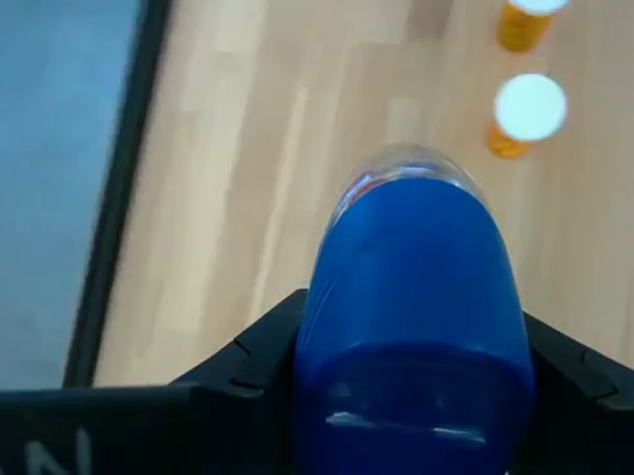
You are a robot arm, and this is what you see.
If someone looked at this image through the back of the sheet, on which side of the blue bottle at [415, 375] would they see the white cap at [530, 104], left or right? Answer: left
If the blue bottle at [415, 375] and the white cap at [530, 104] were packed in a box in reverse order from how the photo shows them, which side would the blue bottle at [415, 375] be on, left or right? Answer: right
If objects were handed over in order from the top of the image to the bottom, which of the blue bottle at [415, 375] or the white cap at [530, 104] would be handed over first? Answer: the white cap
